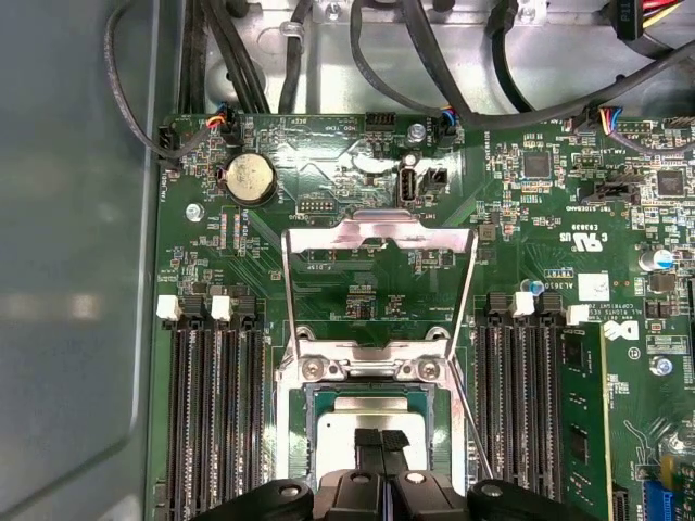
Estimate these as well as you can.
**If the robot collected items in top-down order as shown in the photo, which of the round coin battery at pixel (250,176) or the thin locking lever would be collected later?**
The thin locking lever

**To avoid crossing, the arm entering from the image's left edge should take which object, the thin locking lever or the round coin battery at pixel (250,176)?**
The round coin battery

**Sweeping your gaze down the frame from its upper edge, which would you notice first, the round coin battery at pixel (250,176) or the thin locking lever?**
The round coin battery

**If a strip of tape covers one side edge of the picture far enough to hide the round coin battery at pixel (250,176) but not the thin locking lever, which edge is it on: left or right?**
Left

